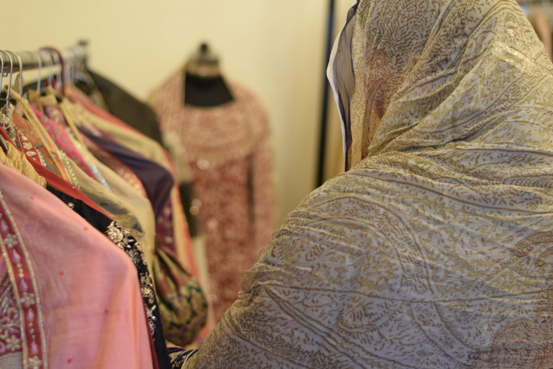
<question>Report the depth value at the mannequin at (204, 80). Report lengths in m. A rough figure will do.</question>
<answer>The camera is 2.30 metres from the mannequin at (204, 80).</answer>
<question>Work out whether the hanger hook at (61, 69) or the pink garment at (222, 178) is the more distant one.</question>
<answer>Looks like the pink garment.</answer>
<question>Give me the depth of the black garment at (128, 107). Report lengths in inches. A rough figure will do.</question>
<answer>Approximately 72 inches.</answer>
